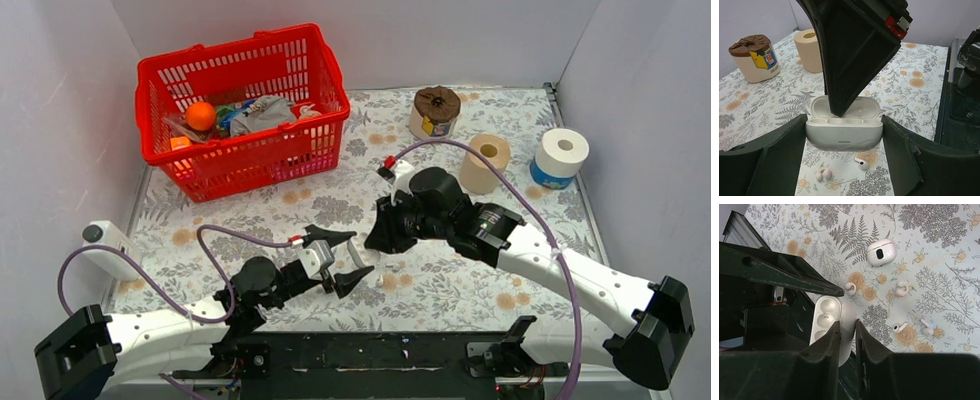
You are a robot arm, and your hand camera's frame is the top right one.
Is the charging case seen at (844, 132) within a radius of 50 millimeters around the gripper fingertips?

yes

